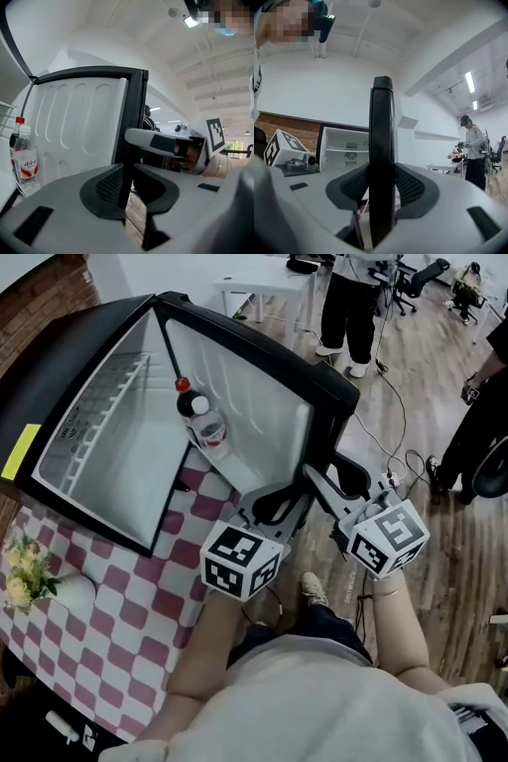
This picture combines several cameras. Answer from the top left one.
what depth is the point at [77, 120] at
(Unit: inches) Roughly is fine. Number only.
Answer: 5
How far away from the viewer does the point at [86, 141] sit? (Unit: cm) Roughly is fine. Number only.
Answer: 12
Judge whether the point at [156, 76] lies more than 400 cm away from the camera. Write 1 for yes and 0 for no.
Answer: 0
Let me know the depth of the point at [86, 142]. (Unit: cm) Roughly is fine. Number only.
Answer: 12
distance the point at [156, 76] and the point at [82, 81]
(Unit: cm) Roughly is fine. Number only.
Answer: 199
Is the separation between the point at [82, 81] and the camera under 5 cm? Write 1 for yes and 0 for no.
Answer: 0
